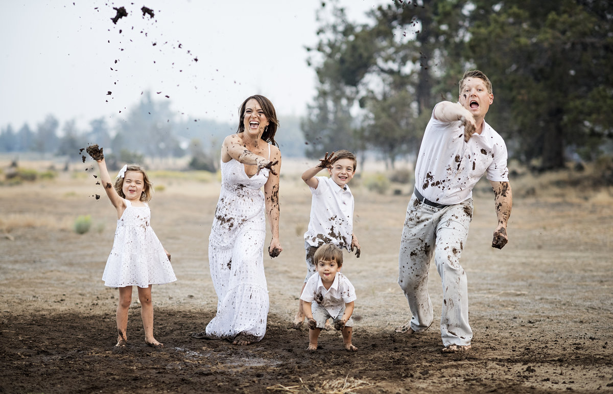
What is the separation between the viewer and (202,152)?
6712 cm

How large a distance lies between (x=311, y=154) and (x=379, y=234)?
38.3 m

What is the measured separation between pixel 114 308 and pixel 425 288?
12.5 feet

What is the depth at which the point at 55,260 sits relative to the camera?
11.4 metres

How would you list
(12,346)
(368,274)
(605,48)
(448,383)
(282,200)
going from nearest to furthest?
1. (448,383)
2. (12,346)
3. (368,274)
4. (605,48)
5. (282,200)

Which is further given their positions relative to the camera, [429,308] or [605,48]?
[605,48]

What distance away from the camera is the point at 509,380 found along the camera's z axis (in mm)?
4145

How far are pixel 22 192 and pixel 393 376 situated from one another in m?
31.0

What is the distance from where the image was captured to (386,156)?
6206 cm

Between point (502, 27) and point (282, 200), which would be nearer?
point (502, 27)

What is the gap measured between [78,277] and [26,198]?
20.4 metres

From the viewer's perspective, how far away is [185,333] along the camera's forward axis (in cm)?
590

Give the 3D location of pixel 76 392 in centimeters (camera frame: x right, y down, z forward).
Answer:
(-153, 130, 400)

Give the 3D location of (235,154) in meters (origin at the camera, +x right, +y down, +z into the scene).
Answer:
(-0.65, -0.38, 5.44)

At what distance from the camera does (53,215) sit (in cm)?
2048

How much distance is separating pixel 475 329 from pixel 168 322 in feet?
10.5

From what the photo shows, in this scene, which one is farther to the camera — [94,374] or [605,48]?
[605,48]

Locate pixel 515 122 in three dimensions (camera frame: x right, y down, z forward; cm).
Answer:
(895, -319, 2569)

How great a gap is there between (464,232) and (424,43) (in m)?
27.2

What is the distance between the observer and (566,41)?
21.1 m

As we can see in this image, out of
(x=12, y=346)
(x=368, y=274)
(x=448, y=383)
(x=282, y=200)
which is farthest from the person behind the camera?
(x=282, y=200)

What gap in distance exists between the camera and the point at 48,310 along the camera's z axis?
6949 mm

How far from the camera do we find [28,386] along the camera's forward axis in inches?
161
